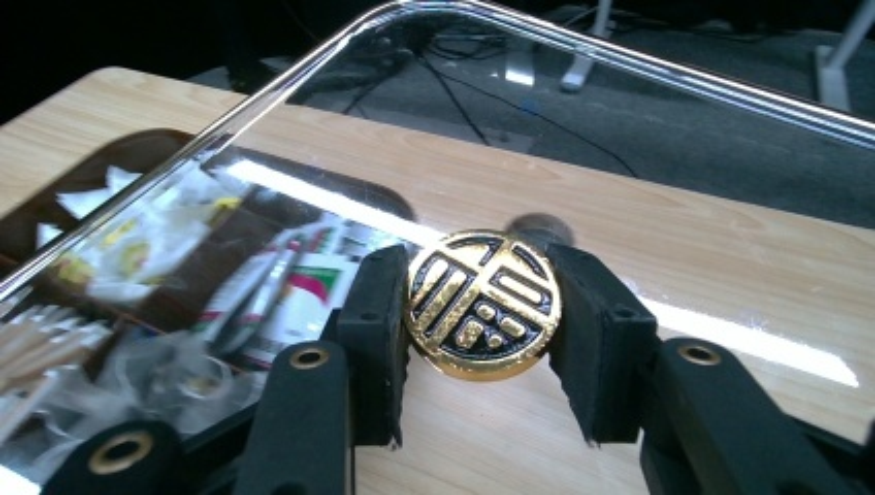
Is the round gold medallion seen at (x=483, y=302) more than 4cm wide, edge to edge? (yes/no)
no
